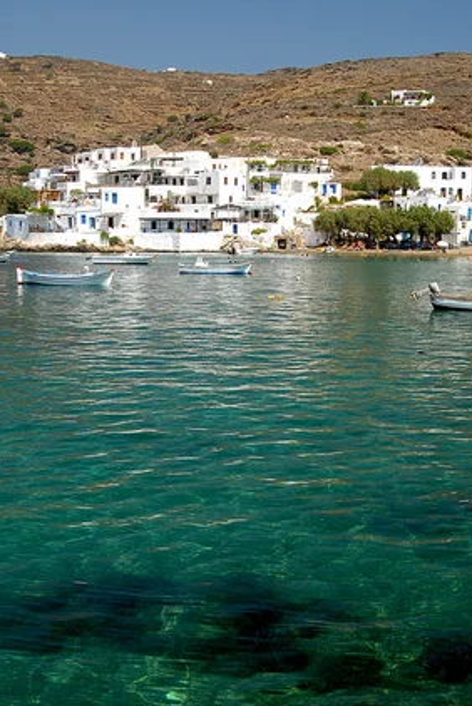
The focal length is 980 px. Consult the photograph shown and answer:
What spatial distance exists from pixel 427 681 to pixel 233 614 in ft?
6.49

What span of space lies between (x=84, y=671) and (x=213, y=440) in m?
8.59

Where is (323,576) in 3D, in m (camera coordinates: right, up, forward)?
(0.89, -2.26, 9.80)

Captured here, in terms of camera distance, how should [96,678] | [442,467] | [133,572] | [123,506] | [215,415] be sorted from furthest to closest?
[215,415]
[442,467]
[123,506]
[133,572]
[96,678]

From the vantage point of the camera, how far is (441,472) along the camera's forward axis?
46.3 feet

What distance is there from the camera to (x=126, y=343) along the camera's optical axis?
30.3 meters

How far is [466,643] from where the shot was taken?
27.1 ft

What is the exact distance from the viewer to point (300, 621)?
863cm

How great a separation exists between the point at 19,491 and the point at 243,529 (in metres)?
3.37

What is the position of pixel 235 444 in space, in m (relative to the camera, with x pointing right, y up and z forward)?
(-0.01, -1.49, 15.91)

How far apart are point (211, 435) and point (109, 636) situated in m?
8.37

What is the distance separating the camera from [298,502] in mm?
12422

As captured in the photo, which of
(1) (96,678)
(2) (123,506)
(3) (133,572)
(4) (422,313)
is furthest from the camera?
(4) (422,313)

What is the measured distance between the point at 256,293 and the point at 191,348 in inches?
972

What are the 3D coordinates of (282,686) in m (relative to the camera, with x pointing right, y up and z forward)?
(0.35, -2.56, 7.41)

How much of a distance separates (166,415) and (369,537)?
7.97 meters

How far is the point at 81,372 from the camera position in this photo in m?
24.1

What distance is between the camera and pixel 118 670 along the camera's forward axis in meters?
7.73

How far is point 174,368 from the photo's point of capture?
25029 millimetres

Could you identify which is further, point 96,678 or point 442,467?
point 442,467

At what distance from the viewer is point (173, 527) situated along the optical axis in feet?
37.3

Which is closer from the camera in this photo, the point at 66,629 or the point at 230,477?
the point at 66,629
